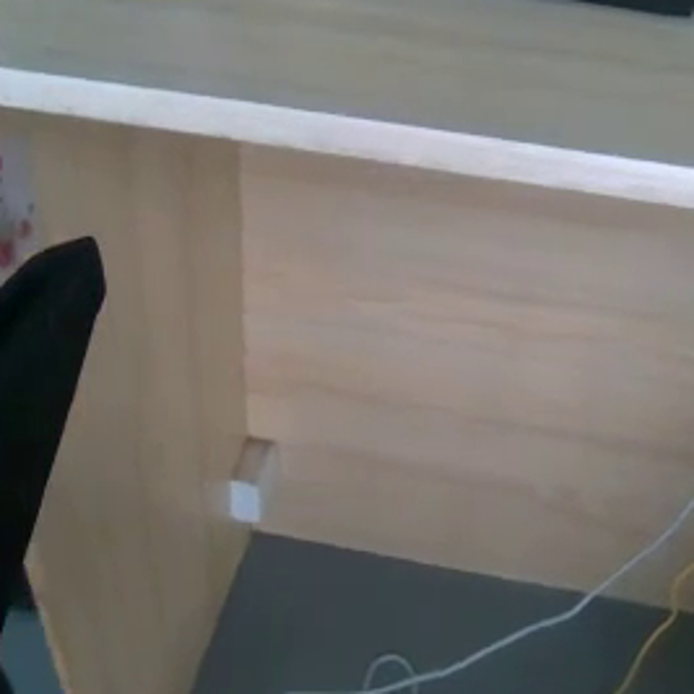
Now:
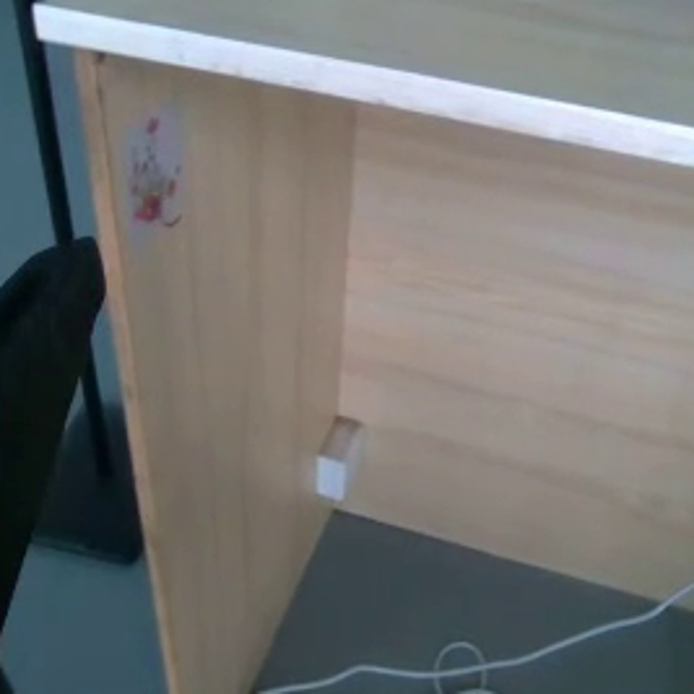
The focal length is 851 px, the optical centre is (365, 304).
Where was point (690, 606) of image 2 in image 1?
[613, 595]
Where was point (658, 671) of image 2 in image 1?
[586, 664]
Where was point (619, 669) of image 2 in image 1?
[548, 666]
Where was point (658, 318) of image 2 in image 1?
[559, 317]
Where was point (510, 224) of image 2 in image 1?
[405, 233]
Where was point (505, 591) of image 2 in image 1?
[431, 598]
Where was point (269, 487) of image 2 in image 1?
[175, 521]
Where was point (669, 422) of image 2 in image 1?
[578, 418]
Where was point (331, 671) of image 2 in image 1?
out of view
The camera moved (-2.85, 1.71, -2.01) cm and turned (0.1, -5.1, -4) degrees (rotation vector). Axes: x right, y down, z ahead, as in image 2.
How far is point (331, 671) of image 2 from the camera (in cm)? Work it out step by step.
Same point in image 1: out of view, so can't triangulate
Depth by eye ≈ 108.5 cm
